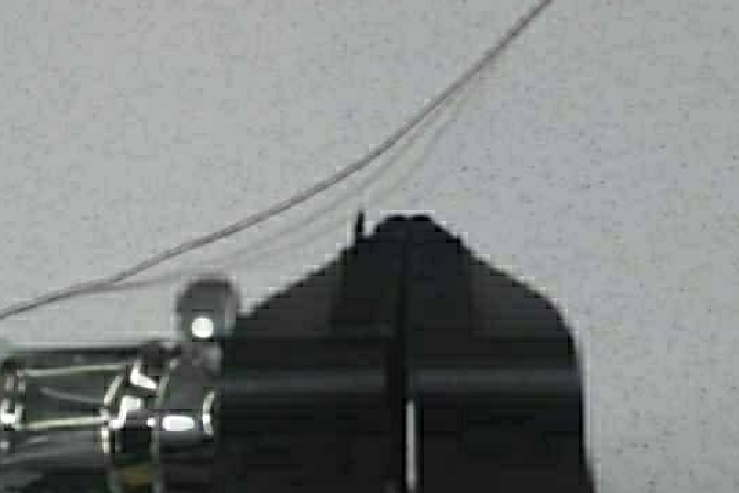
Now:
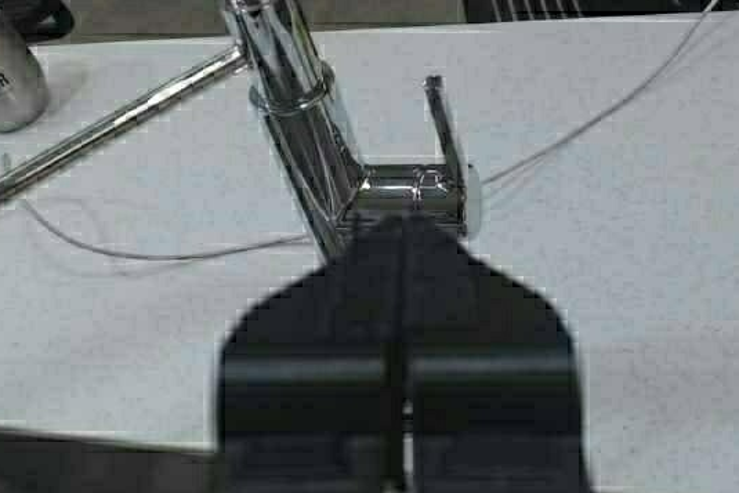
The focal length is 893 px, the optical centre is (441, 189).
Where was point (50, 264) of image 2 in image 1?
out of view
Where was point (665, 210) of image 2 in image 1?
[665, 163]
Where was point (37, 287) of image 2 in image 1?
out of view
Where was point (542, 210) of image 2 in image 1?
[469, 185]
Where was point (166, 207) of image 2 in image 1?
out of view
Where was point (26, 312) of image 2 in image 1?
out of view
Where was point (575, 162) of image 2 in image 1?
[511, 90]
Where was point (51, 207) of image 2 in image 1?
out of view
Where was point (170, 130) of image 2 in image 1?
out of view
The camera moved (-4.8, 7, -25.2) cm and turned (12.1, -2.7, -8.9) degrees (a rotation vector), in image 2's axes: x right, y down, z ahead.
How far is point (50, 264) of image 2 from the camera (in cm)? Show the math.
Match in image 1: out of view, so can't triangulate
Depth by eye ≈ 69.3 cm
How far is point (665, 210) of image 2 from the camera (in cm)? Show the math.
Match in image 1: (665, 163)
Lens distortion: small
Without the rotation = (665, 163) rotated by (-12.1, 2.7, 8.9) degrees = (702, 394)
Shift in y = 394 − 210 = 184 px
Pixels from centre = 394 − 189 = 205 px
Depth = (focal length × move down − pixels from centre × move ahead) / shift = (893 × 7 − 205 × (-25.2)) / 184 = (6251 − (-5166)) / 184 = 11417 / 184 = 62.0 cm
